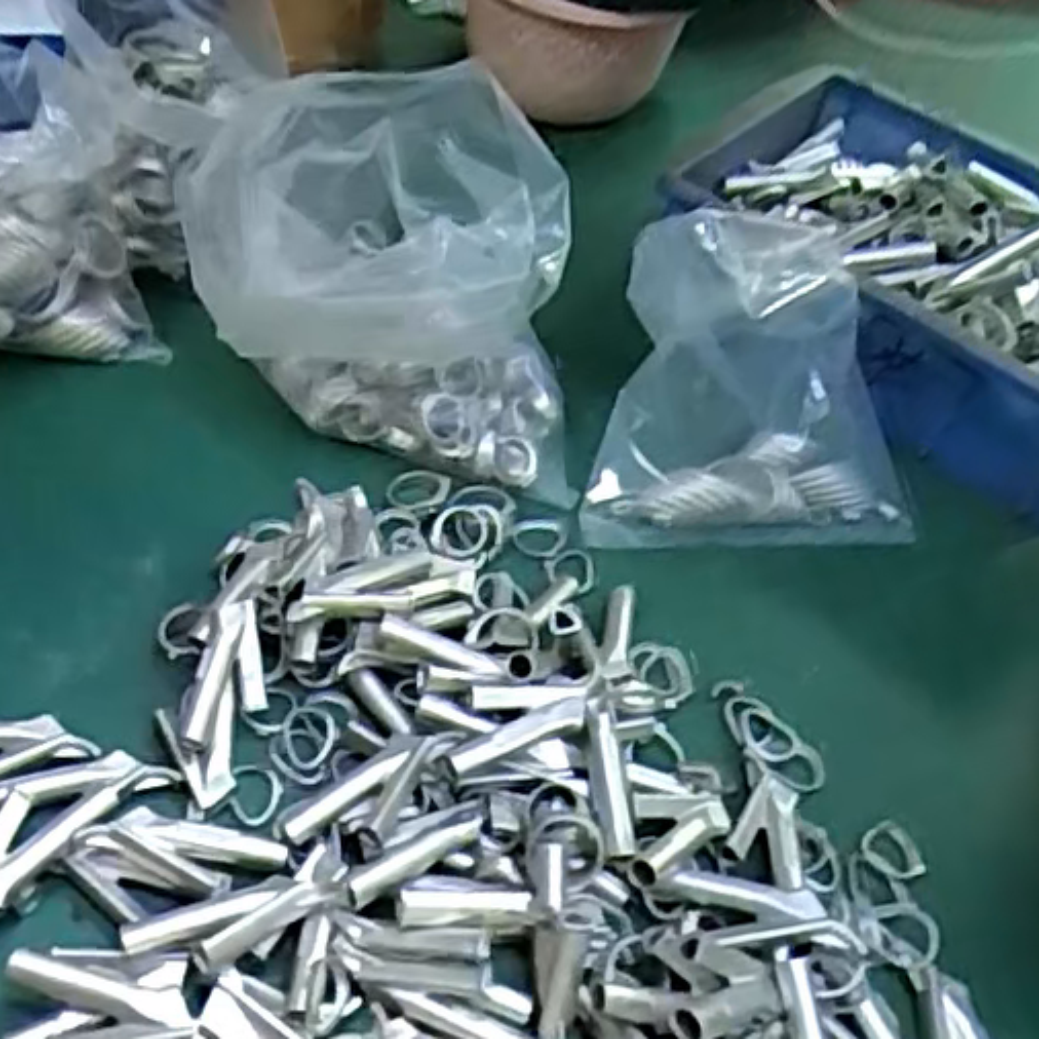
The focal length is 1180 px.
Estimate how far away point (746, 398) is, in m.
0.44
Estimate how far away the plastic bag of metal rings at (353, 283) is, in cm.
50.1
